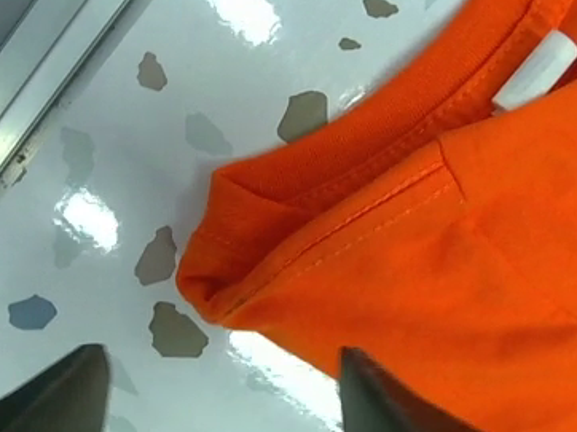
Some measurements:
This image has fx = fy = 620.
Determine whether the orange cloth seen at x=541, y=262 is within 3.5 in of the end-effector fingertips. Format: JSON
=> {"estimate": false}
